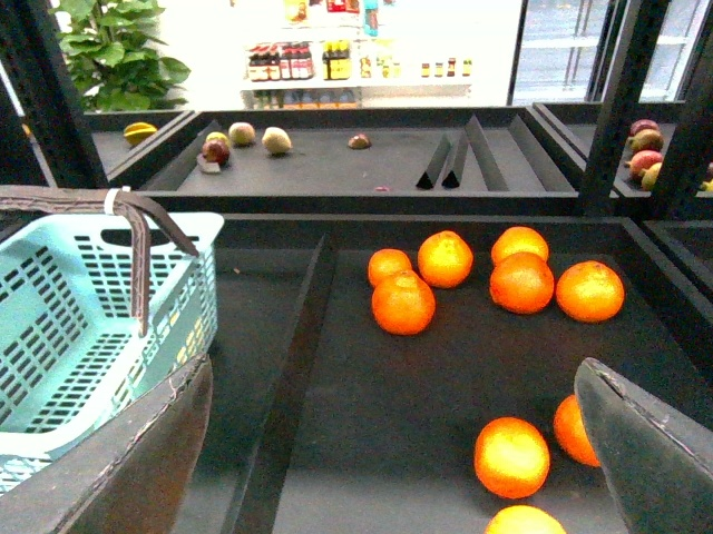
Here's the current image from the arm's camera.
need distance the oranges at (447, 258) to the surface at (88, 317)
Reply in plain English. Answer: About 60.5 centimetres.
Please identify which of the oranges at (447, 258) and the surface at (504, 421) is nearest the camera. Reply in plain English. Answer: The surface at (504, 421), by the look of it.
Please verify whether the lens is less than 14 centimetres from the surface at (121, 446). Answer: Yep
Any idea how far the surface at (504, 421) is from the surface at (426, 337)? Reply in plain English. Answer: It's about 21.4 centimetres.
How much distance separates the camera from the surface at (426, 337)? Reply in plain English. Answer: Its depth is about 70.0 centimetres.
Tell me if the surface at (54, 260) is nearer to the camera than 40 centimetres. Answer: Nope
